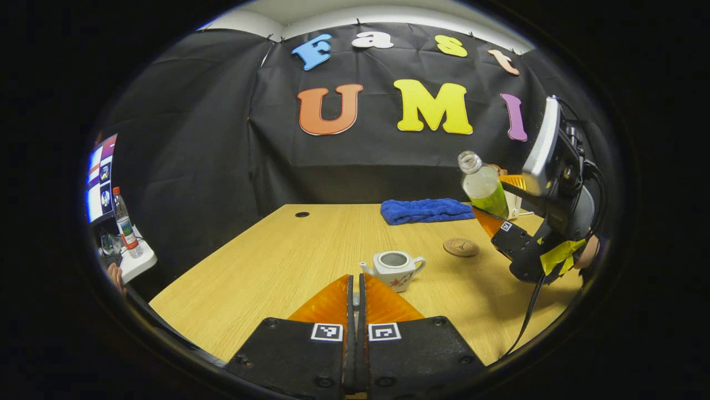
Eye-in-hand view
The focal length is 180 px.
the tabletop at [288, 245] depth value = 15.9 inches
which nearer the coaster at [461, 247] vs the open teapot at [393, 269] = the open teapot
range to pixel [230, 290] = 8.6 inches
3D dist the open teapot at [393, 269] to the coaster at [461, 247] = 8.6 inches
camera-to-pixel [446, 188] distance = 26.6 inches
pixel [457, 196] distance from viewpoint = 26.8 inches
pixel [462, 216] distance from viewpoint = 19.6 inches
pixel [446, 188] ↔ the tabletop at [288, 245] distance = 25.5 inches
